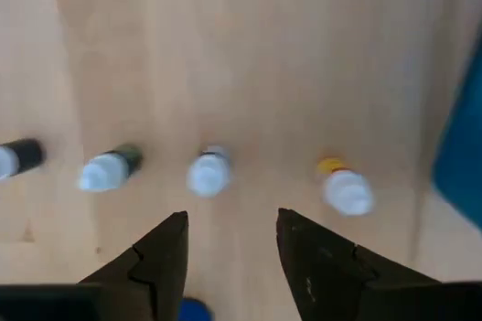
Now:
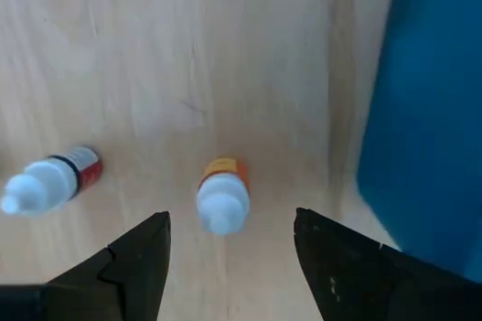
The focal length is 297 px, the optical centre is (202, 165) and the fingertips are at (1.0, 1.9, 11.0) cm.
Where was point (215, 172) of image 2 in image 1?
[335, 169]
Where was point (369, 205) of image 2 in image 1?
[447, 197]
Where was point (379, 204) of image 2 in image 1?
[457, 196]
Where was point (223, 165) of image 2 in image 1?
[338, 164]
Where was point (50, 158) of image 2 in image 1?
[208, 153]
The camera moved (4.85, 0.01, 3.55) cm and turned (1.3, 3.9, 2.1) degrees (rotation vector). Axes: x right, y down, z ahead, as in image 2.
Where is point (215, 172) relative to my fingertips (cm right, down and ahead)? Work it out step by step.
In image 1: (335, 169)
Lens distortion: small
With the camera's turn undone = (335, 169) rotated by (-1.3, -3.9, -2.1) degrees = (312, 171)
Parallax in x = 312 - 215 = 97 px
Pixels from centre = 312 - 202 = 110 px
Depth = (focal length × move right - pixels from centre × move ahead) / parallax = (297 × 4.85 - 110 × 3.55) / 97 = (1440.45 - 390.5) / 97 = 1049.95 / 97 = 10.8 cm
Right of the camera = (x - centre x) × depth / focal length = (215 - 202) × 10.8 / 297 = 0.5 cm
Down from the camera = (y - centre y) × depth / focal length = (172 - 165) × 10.8 / 297 = 0.3 cm
From the fingertips = (right, down, depth) - fingertips = (0.5, 0.3, 10.8) - (1.0, 1.9, 11.0) = (-0.5, -1.6, -0.2) cm
Between the fingers? maybe
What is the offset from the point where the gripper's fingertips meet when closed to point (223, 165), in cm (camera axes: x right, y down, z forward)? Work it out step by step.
In image 1: (338, 164)
Lens distortion: small
With the camera's turn undone = (338, 164) rotated by (-1.3, -3.9, -2.1) degrees = (314, 166)
Parallax in x = 314 - 223 = 91 px
Pixels from centre = 314 - 202 = 112 px
Depth = (focal length × move right - pixels from centre × move ahead) / parallax = (297 × 4.85 - 112 × 3.55) / 91 = (1440.45 - 397.6) / 91 = 1042.85 / 91 = 11.5 cm
Right of the camera = (x - centre x) × depth / focal length = (223 - 202) × 11.5 / 297 = 0.8 cm
Down from the camera = (y - centre y) × depth / focal length = (165 - 165) × 11.5 / 297 = 0.0 cm
From the fingertips = (right, down, depth) - fingertips = (0.8, 0.0, 11.5) - (1.0, 1.9, 11.0) = (-0.2, -1.9, 0.5) cm
Between the fingers? maybe
